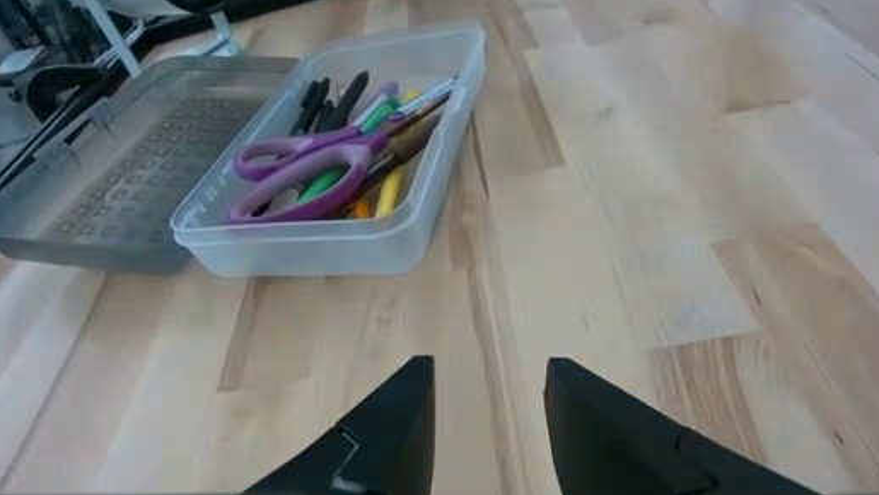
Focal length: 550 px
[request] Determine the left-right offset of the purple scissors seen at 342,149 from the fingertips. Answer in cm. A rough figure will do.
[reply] left by 6 cm
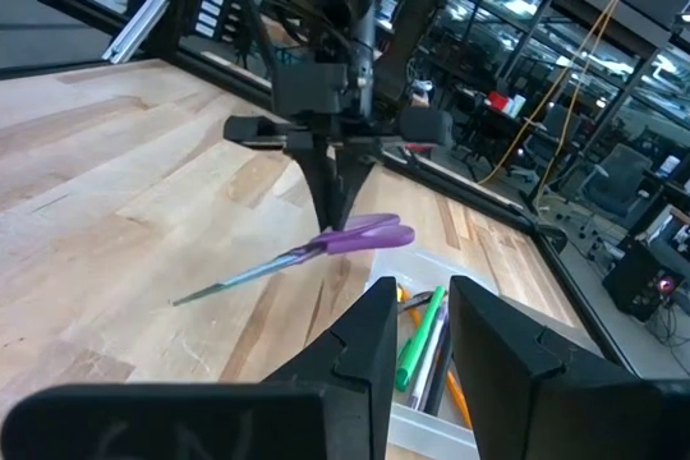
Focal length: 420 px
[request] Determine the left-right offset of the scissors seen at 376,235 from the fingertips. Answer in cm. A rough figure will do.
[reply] left by 2 cm
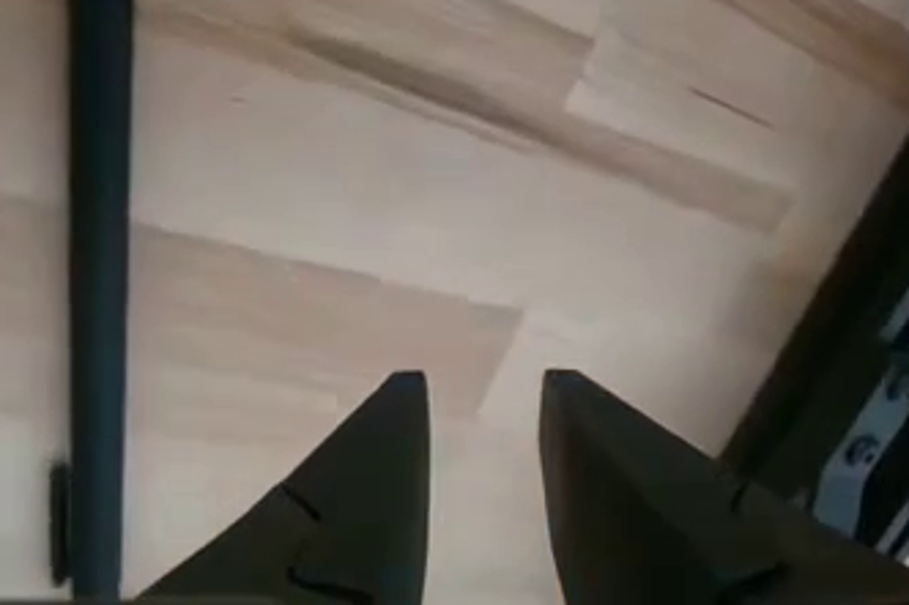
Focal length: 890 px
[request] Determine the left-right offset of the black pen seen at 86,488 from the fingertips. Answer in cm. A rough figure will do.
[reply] left by 7 cm
